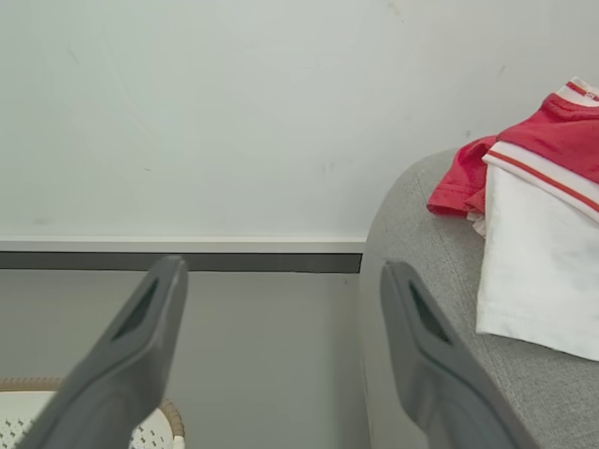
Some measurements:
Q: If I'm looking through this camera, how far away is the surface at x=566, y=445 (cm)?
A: 22.4
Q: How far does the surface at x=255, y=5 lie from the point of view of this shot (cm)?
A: 64.1
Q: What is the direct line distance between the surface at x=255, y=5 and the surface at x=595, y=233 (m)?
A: 0.516
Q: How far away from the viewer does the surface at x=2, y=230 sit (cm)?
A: 83.1
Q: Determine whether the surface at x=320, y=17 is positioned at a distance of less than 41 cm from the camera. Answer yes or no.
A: No.
